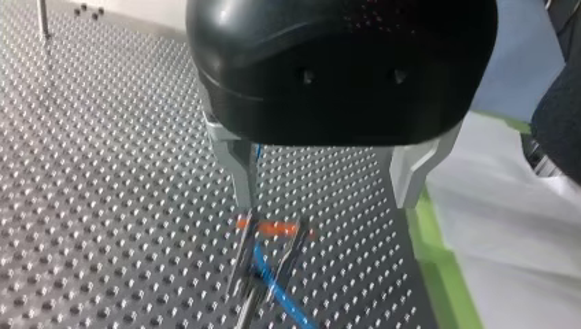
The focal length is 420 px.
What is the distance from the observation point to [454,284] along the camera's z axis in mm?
447

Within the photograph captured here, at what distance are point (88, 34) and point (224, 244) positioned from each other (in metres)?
0.48

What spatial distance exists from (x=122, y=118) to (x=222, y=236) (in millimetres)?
224

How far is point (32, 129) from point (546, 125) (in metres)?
0.86

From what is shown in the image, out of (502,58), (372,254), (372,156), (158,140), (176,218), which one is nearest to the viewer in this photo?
(176,218)

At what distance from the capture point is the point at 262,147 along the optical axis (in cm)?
55.2

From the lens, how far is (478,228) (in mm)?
546

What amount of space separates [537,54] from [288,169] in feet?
2.73

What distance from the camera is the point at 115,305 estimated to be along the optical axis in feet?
1.09

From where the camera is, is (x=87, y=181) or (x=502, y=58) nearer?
(x=87, y=181)

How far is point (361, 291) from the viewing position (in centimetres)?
40.8

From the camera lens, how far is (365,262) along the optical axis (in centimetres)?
43.7

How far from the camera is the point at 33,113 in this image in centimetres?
48.7

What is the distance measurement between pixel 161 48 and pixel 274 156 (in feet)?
1.05

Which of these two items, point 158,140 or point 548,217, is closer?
point 158,140

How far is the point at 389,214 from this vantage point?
51.1cm

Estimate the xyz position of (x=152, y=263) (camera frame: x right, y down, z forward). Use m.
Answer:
(-0.126, 0.076, 0.369)

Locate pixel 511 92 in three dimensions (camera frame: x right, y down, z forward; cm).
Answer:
(49.1, -19.3, 94.8)

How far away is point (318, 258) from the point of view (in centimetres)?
42.4

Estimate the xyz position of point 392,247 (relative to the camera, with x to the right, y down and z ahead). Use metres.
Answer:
(0.109, 0.078, 0.466)

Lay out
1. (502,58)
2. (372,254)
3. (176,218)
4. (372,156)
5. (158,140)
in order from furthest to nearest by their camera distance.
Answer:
(502,58) > (372,156) > (158,140) > (372,254) > (176,218)

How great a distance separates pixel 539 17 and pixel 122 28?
102.5 cm

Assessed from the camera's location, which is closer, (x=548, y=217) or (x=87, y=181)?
(x=87, y=181)
